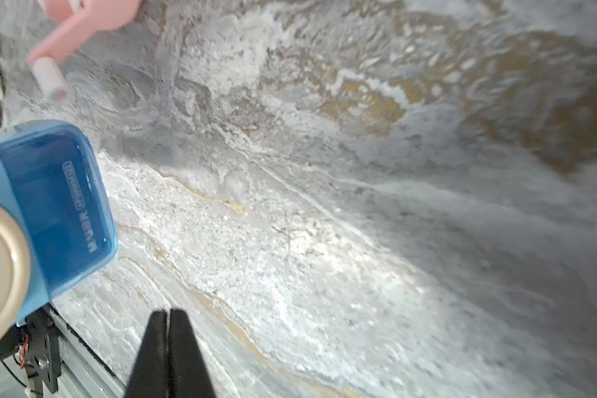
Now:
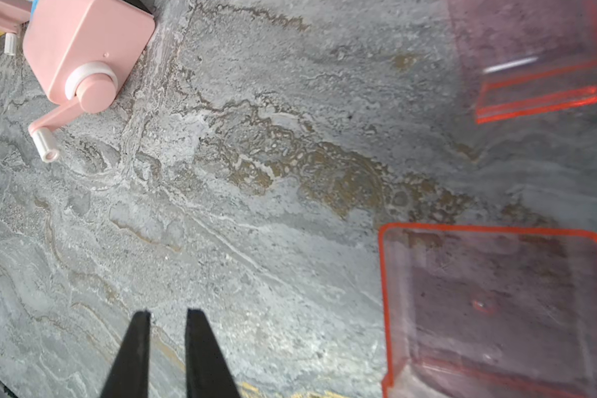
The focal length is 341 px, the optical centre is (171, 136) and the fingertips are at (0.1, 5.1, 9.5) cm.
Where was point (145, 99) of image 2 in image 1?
[181, 0]
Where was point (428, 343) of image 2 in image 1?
out of view
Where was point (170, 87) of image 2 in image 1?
out of view
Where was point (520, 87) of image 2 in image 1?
out of view
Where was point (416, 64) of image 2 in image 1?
out of view
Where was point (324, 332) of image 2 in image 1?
[502, 357]
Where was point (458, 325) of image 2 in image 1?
out of view
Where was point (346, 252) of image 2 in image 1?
[569, 238]
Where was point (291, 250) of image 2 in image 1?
[439, 225]
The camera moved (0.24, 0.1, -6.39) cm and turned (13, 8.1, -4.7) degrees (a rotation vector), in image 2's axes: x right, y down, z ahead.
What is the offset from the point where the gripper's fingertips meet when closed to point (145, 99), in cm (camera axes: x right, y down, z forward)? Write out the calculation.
In image 1: (181, 0)
Lens distortion: small, but non-square pixels can throw off triangulation
Depth ≈ 23.8 cm
Right of the camera = (x - centre x) · depth / focal length = (145 - 171) · 23.8 / 341 = -1.8 cm
Down from the camera = (y - centre y) · depth / focal length = (99 - 136) · 23.8 / 341 = -2.6 cm
Offset = (right, down, depth) - fingertips = (-1.8, -2.6, 23.8) - (0.1, 5.1, 9.5) = (-1.9, -7.7, 14.3) cm
Between the fingers? no
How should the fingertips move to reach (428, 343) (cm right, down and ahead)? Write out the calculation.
In image 1: out of view, so can't triangulate
Depth ≈ 12.6 cm
Right of the camera ≈ 9.5 cm
Down from the camera ≈ 7.1 cm
Offset = (right, down, depth) - fingertips = (9.5, 7.1, 12.6) - (0.1, 5.1, 9.5) = (9.4, 2.0, 3.1) cm
Between the fingers? no
